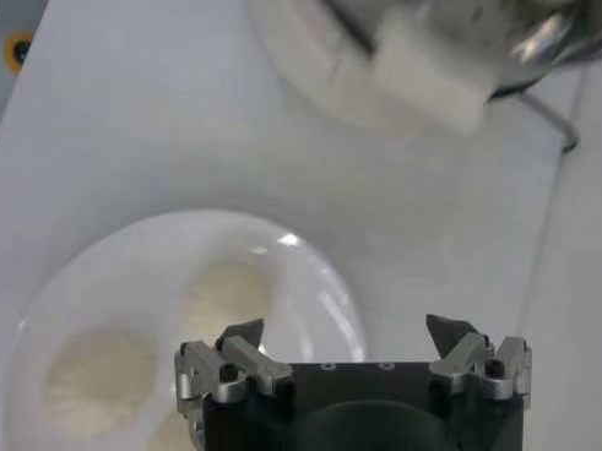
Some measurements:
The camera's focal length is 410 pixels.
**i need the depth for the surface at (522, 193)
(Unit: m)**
0.502 meters from the camera.

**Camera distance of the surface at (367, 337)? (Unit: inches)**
I'd estimate 17.2 inches.

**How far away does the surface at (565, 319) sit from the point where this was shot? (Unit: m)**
Somewhere near 0.523 meters.

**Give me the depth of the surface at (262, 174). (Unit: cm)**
40.6 centimeters.

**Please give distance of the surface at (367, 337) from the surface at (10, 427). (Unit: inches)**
It comes to 12.7 inches.

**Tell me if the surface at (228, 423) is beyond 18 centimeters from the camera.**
nope

